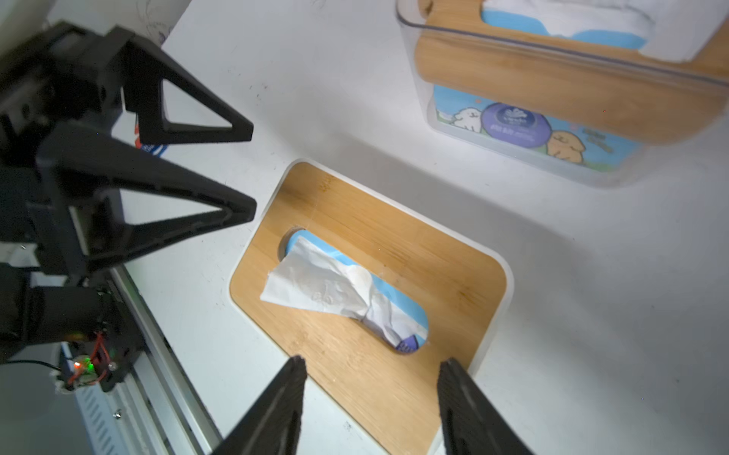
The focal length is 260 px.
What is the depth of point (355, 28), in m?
0.314
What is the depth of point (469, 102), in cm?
19.4
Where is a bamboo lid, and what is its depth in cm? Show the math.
Pixel: (434, 252)
Opposite edges: (318, 385), (407, 214)
Size in pixels = √((407 − 318)² + (385 − 214)²) = 193 px
Real size ≈ 11.3 cm
Depth = focal length × real size / size in pixels = 260 × 11.3 / 193 = 15.2 cm
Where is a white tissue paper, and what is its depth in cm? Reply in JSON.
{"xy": [315, 288], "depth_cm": 16.1}
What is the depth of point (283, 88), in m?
0.334
